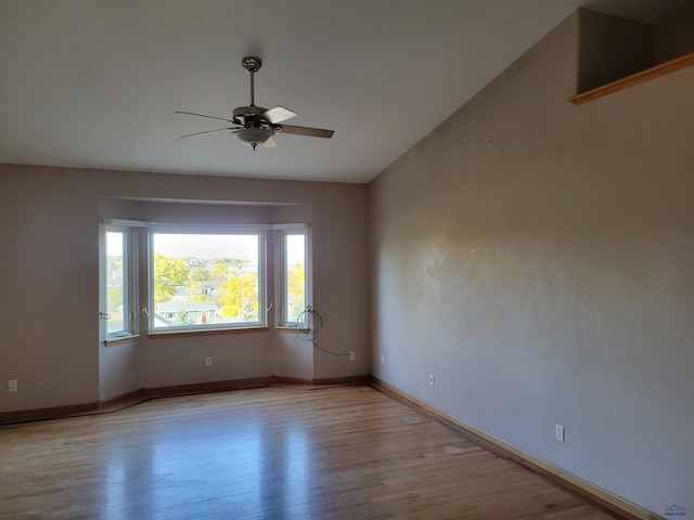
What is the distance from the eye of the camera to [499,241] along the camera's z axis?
3.56 meters

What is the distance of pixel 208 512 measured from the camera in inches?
104

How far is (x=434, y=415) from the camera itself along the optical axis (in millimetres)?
4328

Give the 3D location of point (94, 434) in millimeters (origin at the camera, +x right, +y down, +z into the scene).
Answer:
(-2273, 1579, 3943)

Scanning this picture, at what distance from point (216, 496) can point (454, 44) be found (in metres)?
3.48

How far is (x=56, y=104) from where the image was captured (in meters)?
3.38

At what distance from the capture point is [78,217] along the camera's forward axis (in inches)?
179

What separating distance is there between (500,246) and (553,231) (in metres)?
0.52

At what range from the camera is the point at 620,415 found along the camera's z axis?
2.63 metres

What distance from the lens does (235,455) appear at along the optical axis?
3.46 metres

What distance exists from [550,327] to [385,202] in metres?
2.71

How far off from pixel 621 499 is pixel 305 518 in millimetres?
1903

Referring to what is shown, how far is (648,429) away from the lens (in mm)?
2486

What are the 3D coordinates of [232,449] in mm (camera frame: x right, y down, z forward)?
(-938, 1551, 3586)

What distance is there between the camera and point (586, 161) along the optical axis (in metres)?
2.84

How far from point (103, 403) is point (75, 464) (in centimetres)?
143

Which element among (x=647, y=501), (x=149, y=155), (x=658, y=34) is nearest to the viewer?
(x=647, y=501)

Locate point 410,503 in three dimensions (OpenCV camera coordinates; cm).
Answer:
(40, 152, 274)

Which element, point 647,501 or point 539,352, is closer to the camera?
point 647,501

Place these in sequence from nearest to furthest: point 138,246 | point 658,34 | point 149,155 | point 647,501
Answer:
point 647,501
point 658,34
point 149,155
point 138,246

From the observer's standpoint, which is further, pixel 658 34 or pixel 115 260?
pixel 115 260

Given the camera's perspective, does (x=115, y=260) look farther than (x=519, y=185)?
Yes

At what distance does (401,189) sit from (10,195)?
13.1 ft
